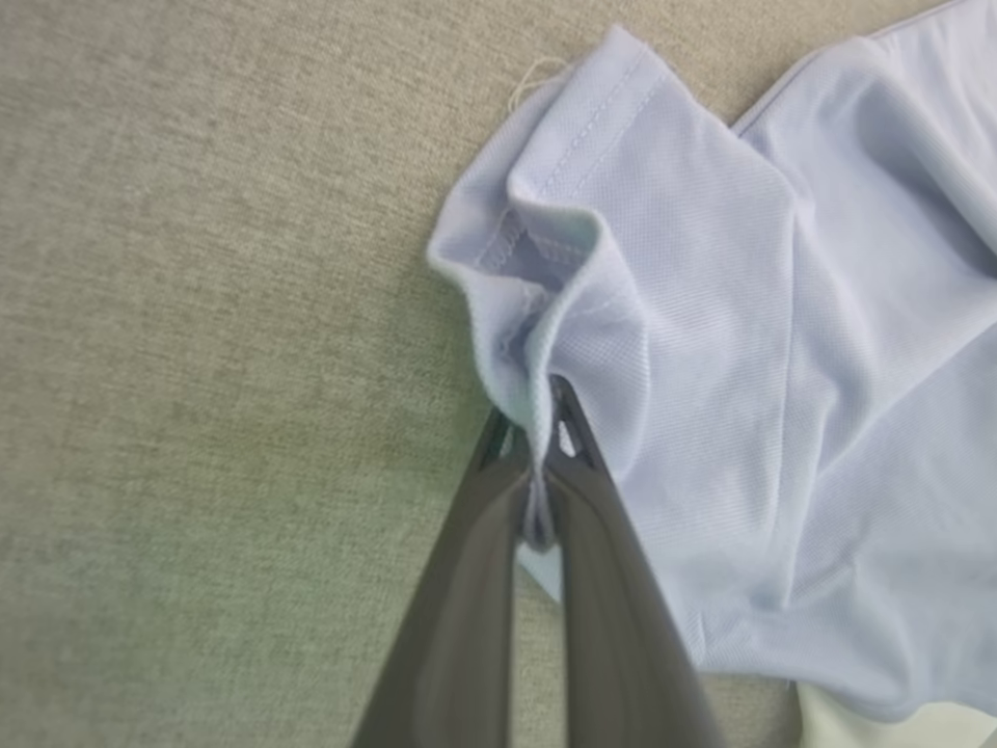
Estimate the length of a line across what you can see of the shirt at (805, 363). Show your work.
Real size: about 20.0 cm
Edges: (802, 60), (810, 682)
Size in pixels = sqrt((810 - 802)^2 + (682 - 60)^2) = 622 px
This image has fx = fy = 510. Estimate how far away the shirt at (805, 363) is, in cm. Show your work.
Depth = focal length * real size / size in pixels = 510 * 20.0 / 622 = 16.4 cm
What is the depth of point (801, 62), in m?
0.15
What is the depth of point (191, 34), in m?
0.10
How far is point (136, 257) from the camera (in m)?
0.09
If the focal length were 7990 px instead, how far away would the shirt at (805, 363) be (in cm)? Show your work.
Depth = focal length * real size / size in pixels = 7990 * 20.0 / 622 = 256.9 cm
